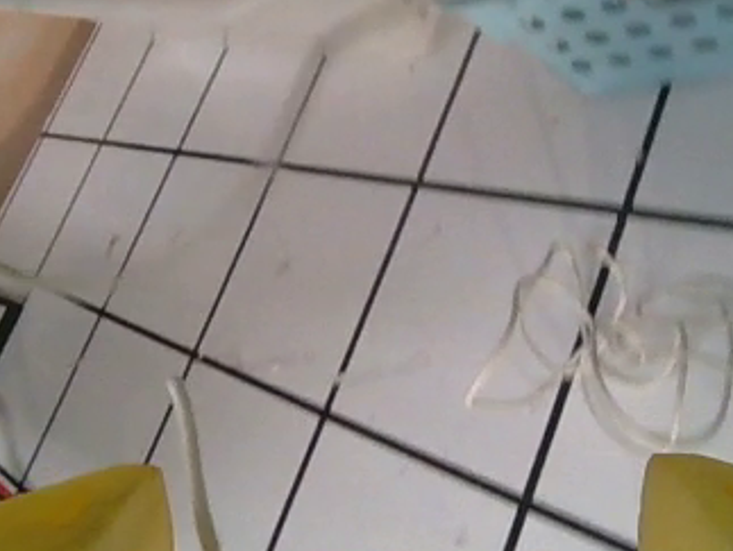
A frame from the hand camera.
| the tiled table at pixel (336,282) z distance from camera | 38.3 cm. |
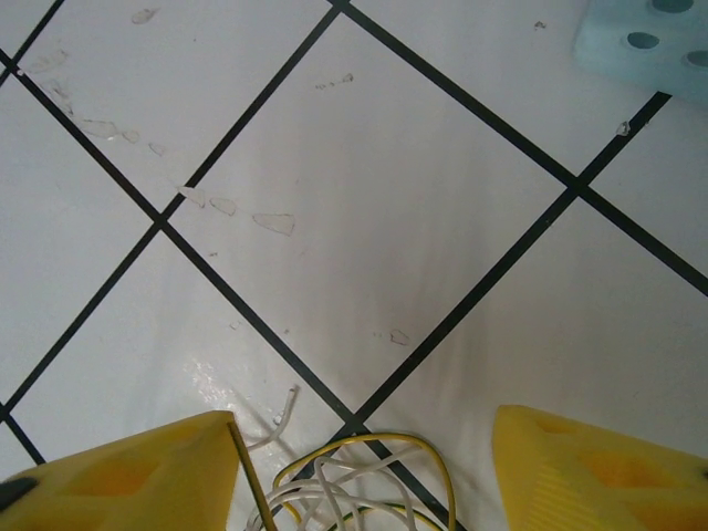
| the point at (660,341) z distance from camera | 12.2 cm. |
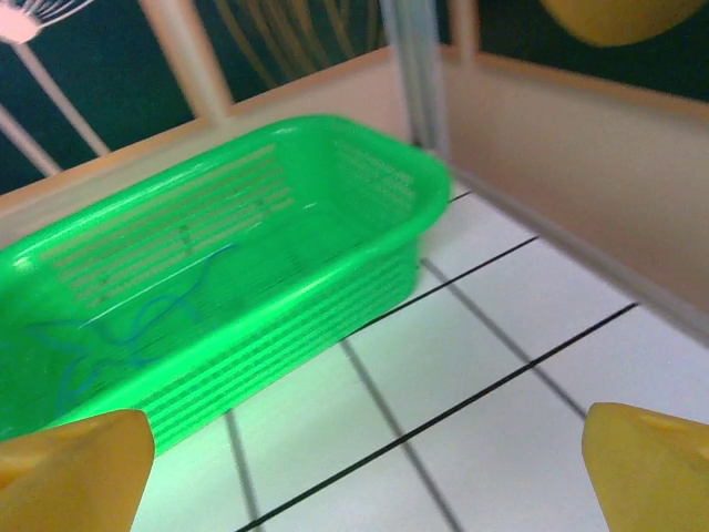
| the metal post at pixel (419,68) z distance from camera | 54.1 cm. |
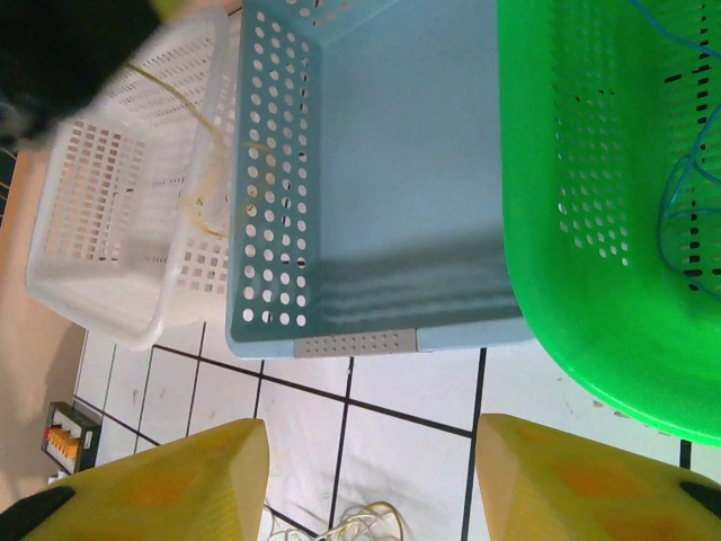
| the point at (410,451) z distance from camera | 28.5 cm. |
